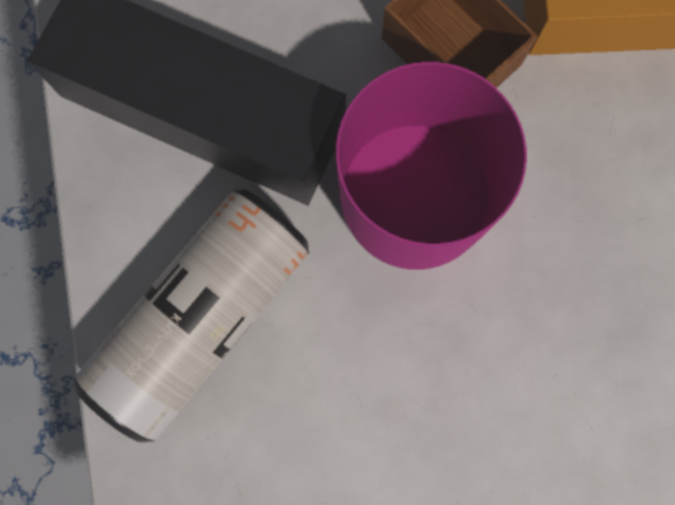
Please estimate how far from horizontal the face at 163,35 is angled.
Approx. 0°
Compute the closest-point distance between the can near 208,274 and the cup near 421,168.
Approx. 2.4 cm
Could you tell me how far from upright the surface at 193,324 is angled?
Approx. 72°
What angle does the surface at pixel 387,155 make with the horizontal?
Approx. 0°
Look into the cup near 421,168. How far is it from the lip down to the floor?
Approx. 8.9 cm
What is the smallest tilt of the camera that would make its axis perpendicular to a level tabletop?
Approx. 9°
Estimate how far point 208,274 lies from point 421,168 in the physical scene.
Approx. 14.1 cm
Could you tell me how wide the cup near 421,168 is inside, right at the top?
Approx. 8.7 cm
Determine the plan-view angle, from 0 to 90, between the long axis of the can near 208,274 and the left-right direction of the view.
Approx. 51°
